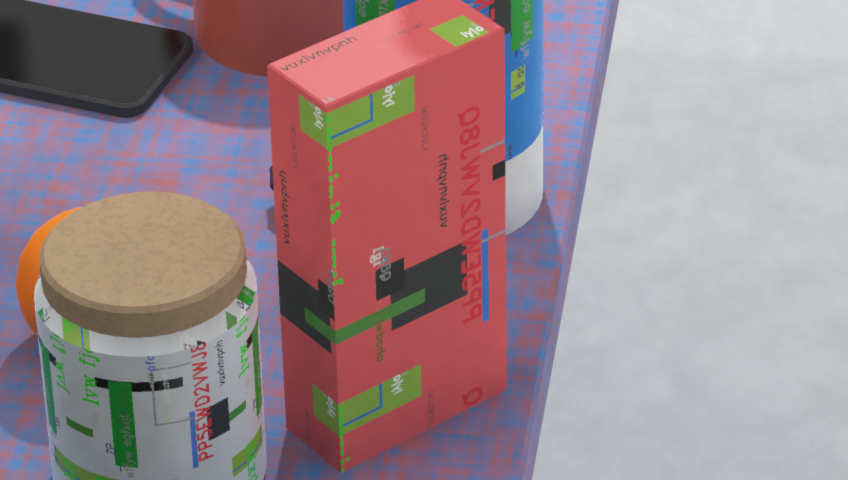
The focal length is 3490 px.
The jar at pixel <150, 343> is at a depth of 4 ft.
The box at pixel <390, 227> is at a depth of 5 ft.
The box at pixel <390, 227> and the surface at <767, 229> are 5 ft apart.
The image puts the surface at <162, 289> at a depth of 4 ft.
Of the surface at <477, 210> and the surface at <263, 20>, the one sitting further away is the surface at <263, 20>.
The distance from the camera to the surface at <387, 342> is 5 ft.
Checking the surface at <30, 152> against the surface at <767, 229>, the one with less depth is the surface at <30, 152>.
In camera coordinates, the surface at <15, 260> has a depth of 5 ft.
